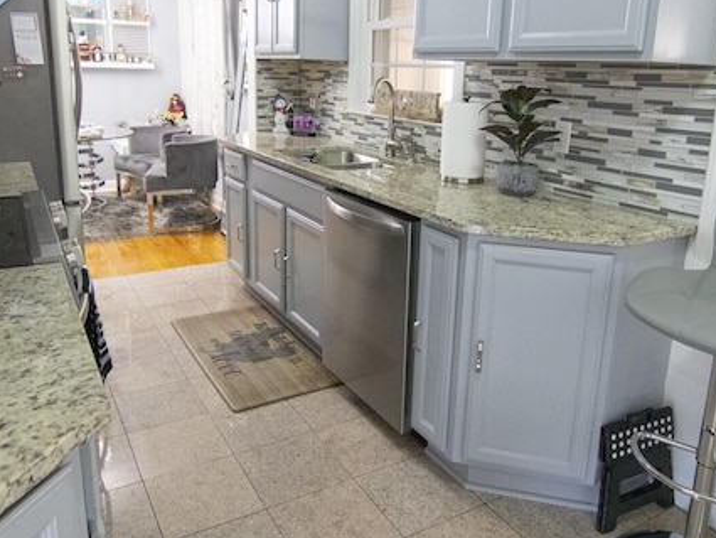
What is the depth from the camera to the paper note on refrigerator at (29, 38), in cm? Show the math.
Edge pixels: (23, 12), (30, 65)
Actual span across the view ≈ 22.3 cm
Span in pixels = sqrt((30 - 23)^2 + (65 - 12)^2) = 53 px
Focal length ≈ 620 px
Depth = focal length * actual span / span in pixels = 620 * 22.3 / 53 = 260.9 cm
